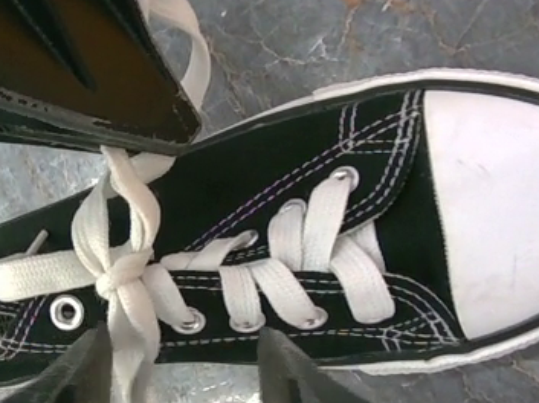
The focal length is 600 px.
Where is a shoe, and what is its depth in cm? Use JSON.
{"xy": [420, 222], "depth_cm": 15.7}
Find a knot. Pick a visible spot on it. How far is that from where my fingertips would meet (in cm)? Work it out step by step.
Where the fingertips would meet: pixel (185, 348), depth ≈ 14.9 cm
Knot: pixel (125, 270), depth ≈ 15.2 cm
Forward = object depth - fingertip depth = 15.2 - 14.9 = 0.3 cm
Right of the fingertips ≈ -1.5 cm
Down from the fingertips ≈ -1.9 cm
Distance = √(forward² + right² + down²) = √(0.3² + (-1.5)² + (-1.9)²) = 2.4 cm
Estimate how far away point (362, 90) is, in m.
0.18
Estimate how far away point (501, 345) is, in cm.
16.3
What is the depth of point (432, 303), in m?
0.16
